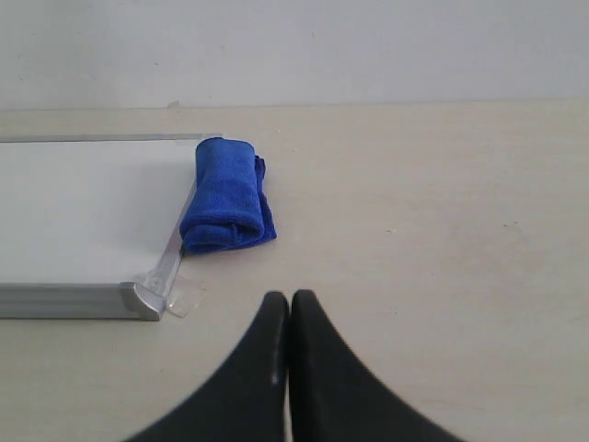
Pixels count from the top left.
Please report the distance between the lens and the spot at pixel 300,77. 65.9 centimetres from the camera.
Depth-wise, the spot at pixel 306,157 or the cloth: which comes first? The closer one is the cloth.
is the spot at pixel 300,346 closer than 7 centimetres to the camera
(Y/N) N.
